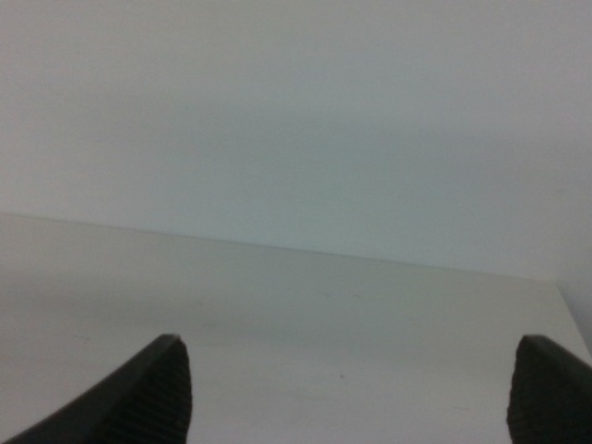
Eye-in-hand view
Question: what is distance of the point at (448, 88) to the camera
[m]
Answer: 0.573

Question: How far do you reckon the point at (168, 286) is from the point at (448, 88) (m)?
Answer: 0.356

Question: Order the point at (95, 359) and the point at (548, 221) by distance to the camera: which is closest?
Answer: point at (95, 359)

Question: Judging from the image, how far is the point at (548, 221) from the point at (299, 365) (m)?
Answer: 0.332

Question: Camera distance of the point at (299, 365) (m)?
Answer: 0.486

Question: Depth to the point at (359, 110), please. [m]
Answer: 0.598

